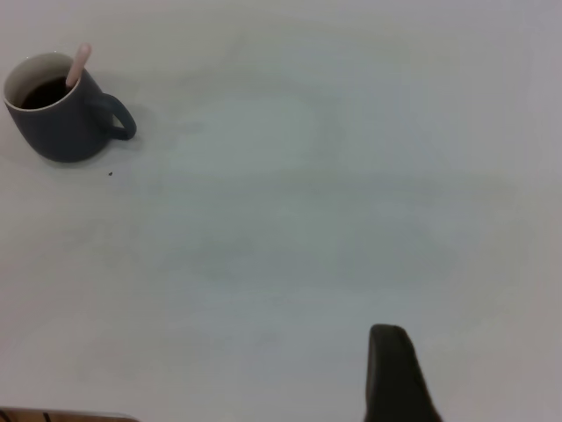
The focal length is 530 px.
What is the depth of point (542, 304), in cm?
49.2
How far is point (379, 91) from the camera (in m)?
0.627
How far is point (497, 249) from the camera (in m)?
0.521
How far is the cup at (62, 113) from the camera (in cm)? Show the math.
Real size ≈ 9.6 cm
Opposite edges: (31, 145), (94, 81)
Size in pixels = √((94 - 31)² + (145 - 81)²) = 90 px
Depth = focal length · real size / size in pixels = 530 · 9.6 / 90 = 56.5 cm
